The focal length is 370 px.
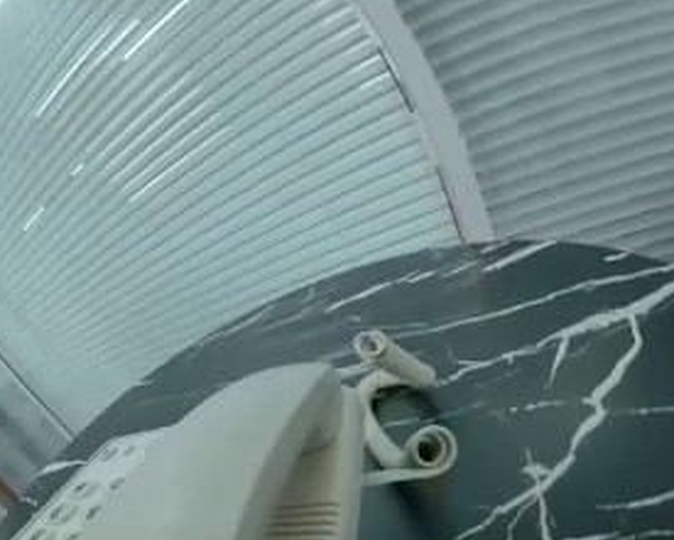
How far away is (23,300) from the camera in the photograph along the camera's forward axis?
1.986 feet

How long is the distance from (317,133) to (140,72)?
0.844 feet

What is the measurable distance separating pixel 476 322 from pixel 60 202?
2.108 ft

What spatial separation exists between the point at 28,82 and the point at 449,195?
0.641 meters

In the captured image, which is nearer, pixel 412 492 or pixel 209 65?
pixel 412 492

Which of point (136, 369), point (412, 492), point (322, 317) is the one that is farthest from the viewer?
point (136, 369)

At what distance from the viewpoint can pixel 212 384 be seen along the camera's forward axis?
44.3cm

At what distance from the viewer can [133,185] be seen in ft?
1.788

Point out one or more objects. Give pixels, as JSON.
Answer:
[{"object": "coiled cord", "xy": [432, 447]}]

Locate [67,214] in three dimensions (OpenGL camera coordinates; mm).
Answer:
(-448, 130, -555)

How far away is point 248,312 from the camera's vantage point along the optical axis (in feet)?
1.979

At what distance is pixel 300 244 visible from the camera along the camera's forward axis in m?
0.571

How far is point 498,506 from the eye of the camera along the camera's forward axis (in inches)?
7.52

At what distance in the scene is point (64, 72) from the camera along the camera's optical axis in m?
0.473

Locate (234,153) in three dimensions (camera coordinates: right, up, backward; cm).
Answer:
(-13.2, 16.7, -53.0)

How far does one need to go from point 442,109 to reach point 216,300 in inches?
16.46

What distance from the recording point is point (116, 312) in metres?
0.616
